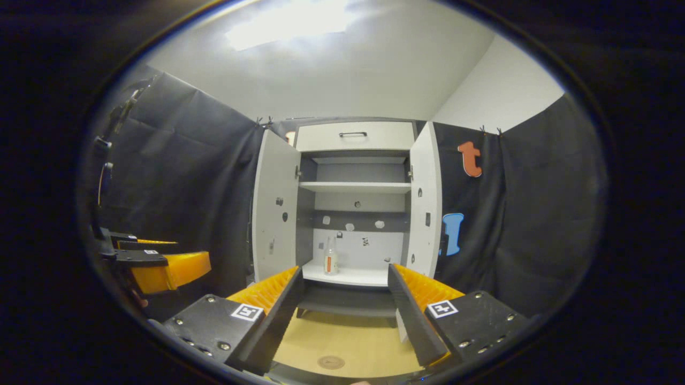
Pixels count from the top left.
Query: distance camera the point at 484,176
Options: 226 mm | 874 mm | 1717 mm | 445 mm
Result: 874 mm
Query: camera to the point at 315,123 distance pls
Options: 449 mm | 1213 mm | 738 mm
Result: 738 mm
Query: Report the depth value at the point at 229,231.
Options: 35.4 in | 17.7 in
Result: 35.4 in
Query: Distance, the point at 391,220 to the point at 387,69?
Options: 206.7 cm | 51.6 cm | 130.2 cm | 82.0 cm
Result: 206.7 cm
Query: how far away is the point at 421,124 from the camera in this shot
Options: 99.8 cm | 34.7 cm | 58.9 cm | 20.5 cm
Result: 99.8 cm
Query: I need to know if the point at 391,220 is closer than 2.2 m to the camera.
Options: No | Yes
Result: Yes
